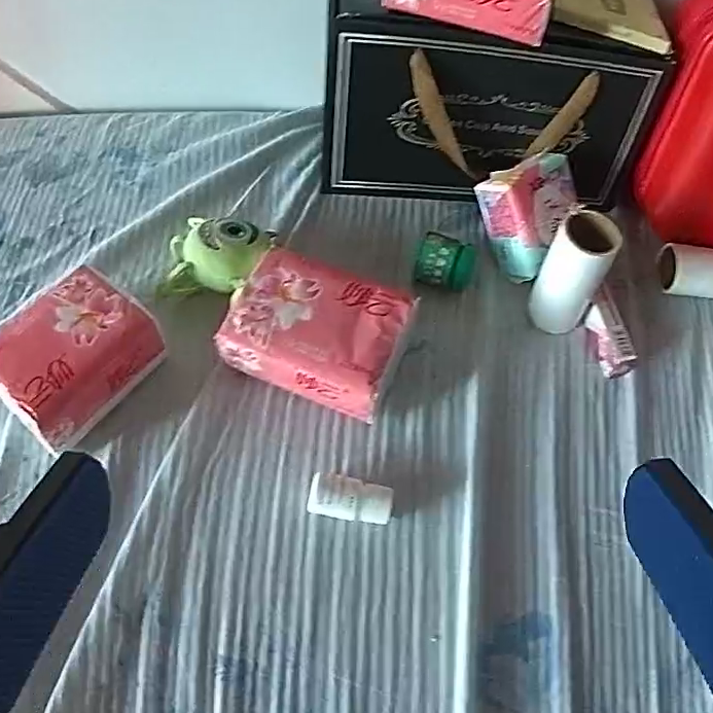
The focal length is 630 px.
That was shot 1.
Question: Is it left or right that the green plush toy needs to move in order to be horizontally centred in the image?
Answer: Right.

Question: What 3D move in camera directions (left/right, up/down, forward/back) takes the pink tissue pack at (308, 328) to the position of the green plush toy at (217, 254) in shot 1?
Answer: Left: 7.1 cm; up: 5.1 cm; forward: 3.7 cm.

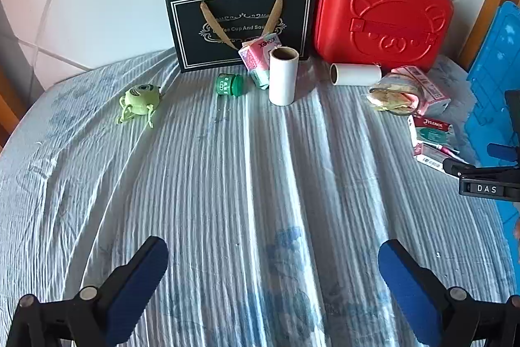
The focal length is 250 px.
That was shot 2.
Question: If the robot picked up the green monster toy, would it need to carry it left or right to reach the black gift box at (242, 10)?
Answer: Right.

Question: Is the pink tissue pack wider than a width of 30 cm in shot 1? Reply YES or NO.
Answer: NO.

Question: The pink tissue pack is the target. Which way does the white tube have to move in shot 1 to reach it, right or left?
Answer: Left.

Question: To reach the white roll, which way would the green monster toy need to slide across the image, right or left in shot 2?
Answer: Right.

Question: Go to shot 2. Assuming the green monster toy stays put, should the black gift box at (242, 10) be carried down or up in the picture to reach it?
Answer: Down.

